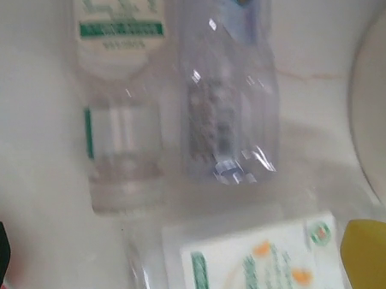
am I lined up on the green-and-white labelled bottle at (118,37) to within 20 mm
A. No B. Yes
A
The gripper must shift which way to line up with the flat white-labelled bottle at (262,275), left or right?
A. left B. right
B
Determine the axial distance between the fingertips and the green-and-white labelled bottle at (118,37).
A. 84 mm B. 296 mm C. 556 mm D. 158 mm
A
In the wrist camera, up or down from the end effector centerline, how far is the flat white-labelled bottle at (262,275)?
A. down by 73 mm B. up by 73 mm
A
